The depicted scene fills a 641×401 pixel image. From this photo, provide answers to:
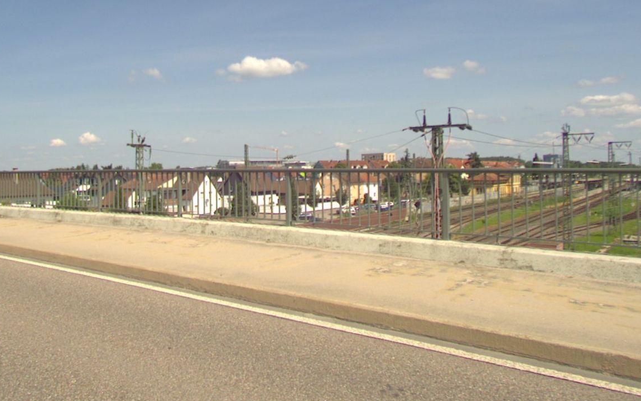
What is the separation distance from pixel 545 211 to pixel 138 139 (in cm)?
3357

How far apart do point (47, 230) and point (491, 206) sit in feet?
26.9

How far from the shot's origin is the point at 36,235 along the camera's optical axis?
9773 millimetres

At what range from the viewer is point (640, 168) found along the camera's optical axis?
6.36m

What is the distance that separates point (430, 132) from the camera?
26.0 m

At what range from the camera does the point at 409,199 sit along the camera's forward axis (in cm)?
781

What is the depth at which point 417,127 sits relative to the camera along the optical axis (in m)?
26.6

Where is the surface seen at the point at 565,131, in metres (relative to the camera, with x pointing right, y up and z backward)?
(23.58, 6.70, -58.53)

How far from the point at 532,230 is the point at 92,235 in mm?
7154

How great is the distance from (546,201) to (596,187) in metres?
0.51

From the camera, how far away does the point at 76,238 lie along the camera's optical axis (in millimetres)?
9234

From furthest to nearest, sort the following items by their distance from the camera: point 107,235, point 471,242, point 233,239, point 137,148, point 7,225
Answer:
point 137,148 → point 7,225 → point 107,235 → point 233,239 → point 471,242

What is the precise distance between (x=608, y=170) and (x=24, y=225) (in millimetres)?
11052

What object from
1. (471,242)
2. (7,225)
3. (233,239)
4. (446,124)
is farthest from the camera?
(446,124)

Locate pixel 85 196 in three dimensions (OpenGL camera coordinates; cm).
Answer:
(-515, 6, -1165)

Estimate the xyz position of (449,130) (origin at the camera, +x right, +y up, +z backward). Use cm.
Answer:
(564, 307, -2579)

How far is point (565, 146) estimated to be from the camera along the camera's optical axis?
58896mm

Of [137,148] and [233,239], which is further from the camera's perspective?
[137,148]

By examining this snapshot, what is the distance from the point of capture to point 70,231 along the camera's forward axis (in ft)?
34.3

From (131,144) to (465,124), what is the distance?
70.0 ft

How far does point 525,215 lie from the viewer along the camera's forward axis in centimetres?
731

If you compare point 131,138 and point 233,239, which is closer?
point 233,239

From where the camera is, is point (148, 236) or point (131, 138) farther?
point (131, 138)
